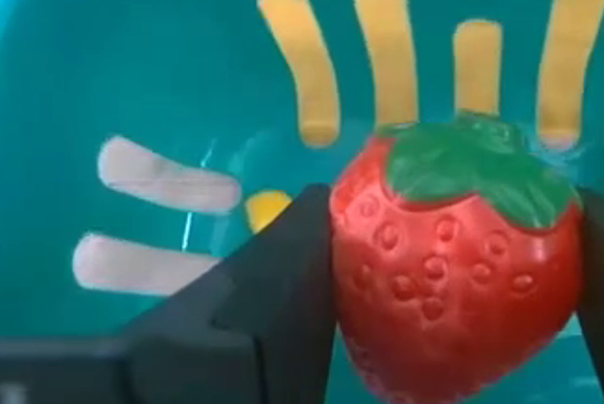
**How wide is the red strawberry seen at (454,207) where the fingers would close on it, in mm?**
37 millimetres

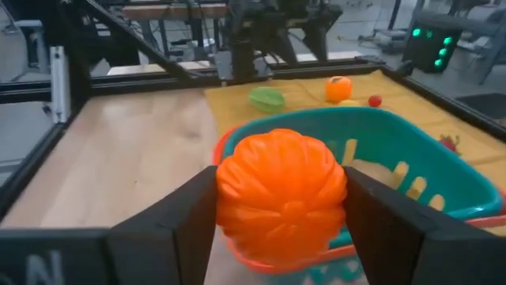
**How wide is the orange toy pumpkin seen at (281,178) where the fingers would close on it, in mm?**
45 millimetres

